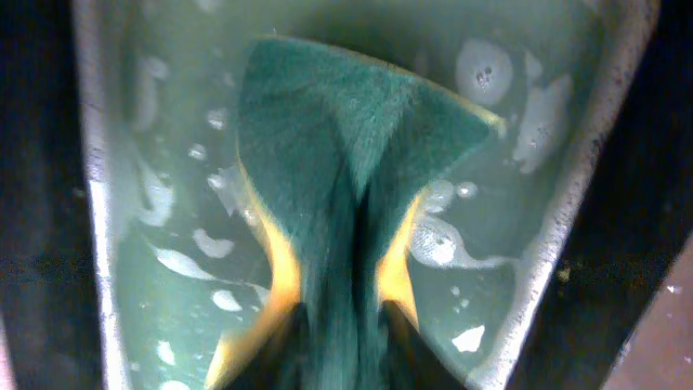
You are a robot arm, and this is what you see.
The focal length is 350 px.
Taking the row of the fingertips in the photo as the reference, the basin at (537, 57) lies above it.
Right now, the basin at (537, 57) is 10.0 centimetres from the gripper tips.
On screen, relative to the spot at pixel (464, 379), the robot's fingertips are higher.
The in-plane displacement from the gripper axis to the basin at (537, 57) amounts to 6.1 centimetres to the right and 6.3 centimetres up.
